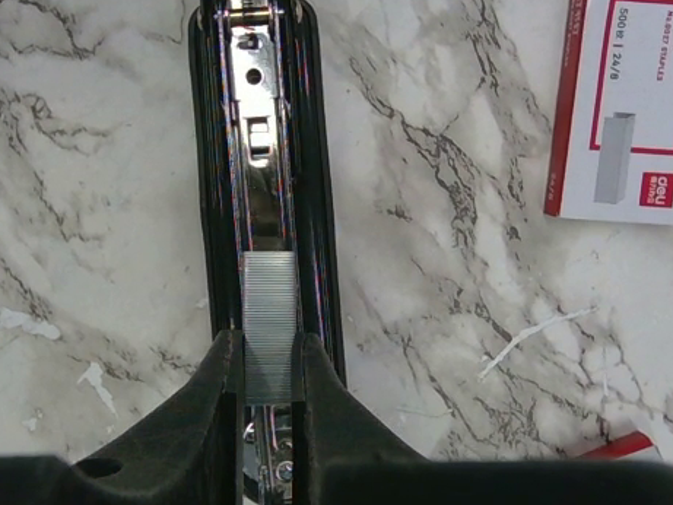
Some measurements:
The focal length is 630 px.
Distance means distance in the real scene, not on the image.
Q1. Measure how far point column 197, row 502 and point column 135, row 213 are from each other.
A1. 136 mm or so.

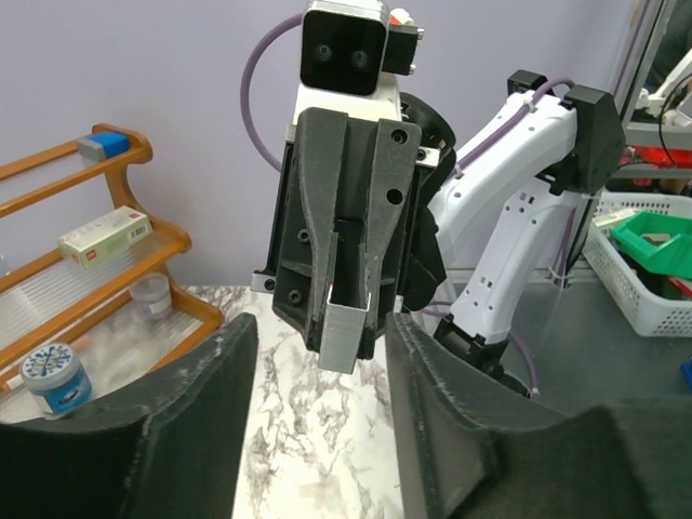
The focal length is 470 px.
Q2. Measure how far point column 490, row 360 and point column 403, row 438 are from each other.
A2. 487 mm or so.

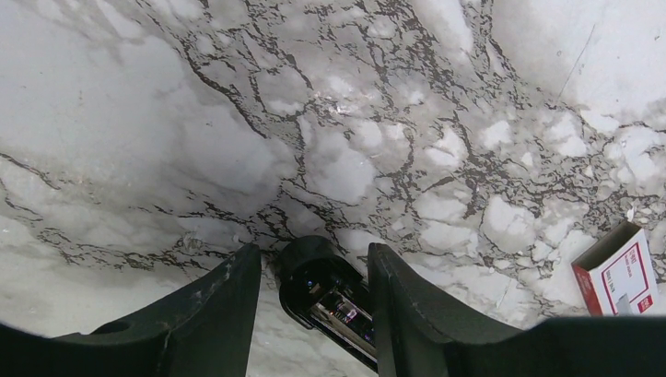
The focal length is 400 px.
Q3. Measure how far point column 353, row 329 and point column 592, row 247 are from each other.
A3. 155 mm or so.

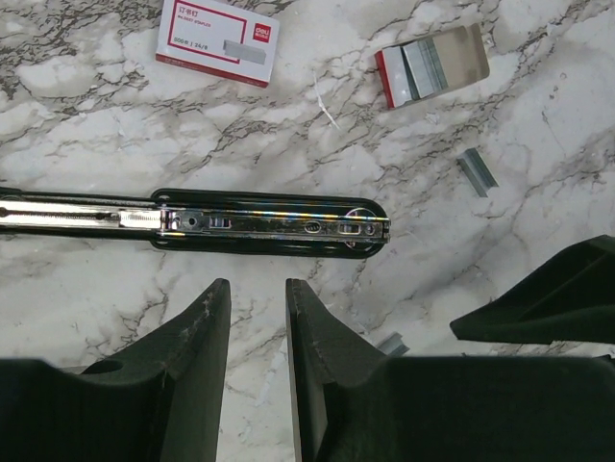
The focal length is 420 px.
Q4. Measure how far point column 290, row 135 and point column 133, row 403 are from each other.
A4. 242 mm or so.

